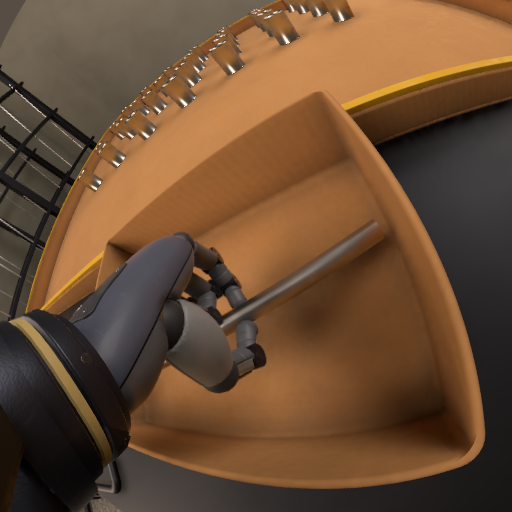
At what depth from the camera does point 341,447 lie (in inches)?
3.91

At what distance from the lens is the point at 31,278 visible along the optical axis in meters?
1.62

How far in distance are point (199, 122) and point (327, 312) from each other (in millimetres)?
543

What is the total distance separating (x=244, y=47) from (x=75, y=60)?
217.8cm

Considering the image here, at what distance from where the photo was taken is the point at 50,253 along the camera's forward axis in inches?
35.84

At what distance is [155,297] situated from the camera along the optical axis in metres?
0.09

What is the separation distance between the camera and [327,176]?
0.23m

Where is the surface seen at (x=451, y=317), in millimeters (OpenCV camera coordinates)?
(68, 21, 64)

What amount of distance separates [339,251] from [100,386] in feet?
0.48

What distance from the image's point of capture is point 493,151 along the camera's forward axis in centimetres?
14.9

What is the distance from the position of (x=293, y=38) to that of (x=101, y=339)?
0.81 m

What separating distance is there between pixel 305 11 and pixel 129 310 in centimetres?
127.4

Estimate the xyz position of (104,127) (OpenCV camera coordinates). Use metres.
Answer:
(-1.758, -1.491, 2.176)

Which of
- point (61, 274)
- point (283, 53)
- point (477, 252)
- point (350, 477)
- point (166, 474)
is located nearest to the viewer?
point (350, 477)

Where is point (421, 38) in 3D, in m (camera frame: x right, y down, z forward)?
(0.323, -0.424, 0.258)

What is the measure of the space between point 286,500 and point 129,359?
0.649ft

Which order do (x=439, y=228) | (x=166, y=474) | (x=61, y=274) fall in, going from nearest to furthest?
(x=439, y=228), (x=166, y=474), (x=61, y=274)

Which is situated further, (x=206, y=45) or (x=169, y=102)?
(x=206, y=45)

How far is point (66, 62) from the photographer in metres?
1.37

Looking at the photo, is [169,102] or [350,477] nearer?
[350,477]

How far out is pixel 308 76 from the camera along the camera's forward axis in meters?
0.37

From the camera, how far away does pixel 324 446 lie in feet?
0.36

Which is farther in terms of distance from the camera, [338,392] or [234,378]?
[338,392]
